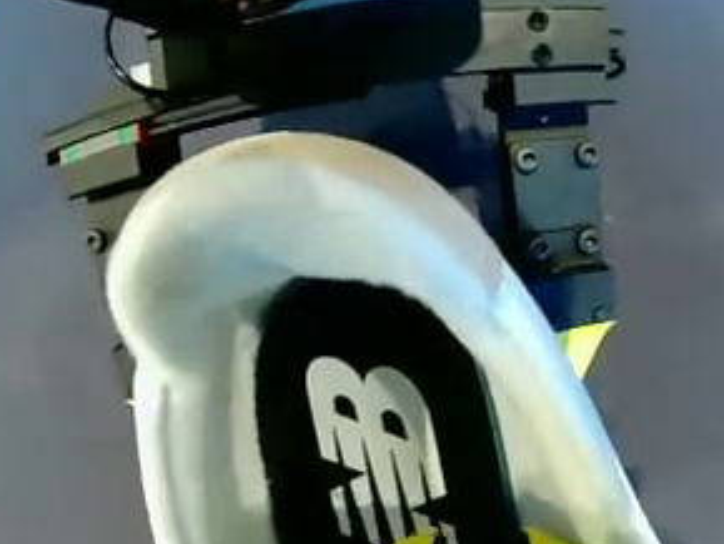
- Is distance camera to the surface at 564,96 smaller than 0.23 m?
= yes
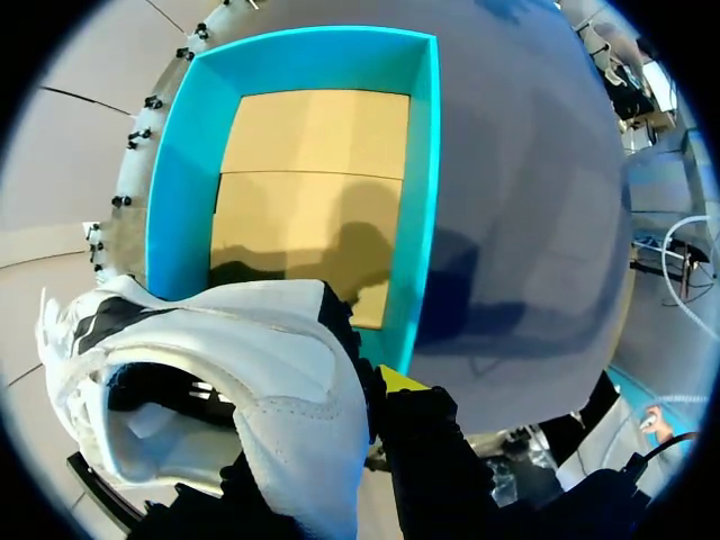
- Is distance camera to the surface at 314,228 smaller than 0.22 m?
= no
